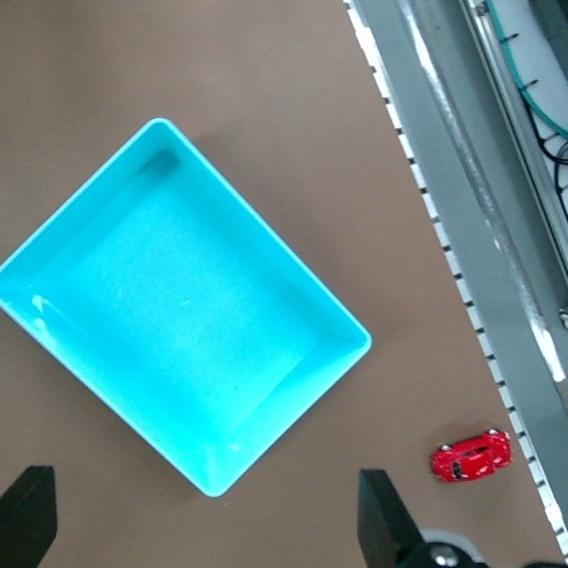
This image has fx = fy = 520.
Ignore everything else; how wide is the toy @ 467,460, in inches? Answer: 1.9
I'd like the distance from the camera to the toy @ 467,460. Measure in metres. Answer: 0.649
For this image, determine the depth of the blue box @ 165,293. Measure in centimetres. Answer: 61.3
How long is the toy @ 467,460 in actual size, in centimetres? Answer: 10.6
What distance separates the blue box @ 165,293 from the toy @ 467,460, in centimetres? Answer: 43.2
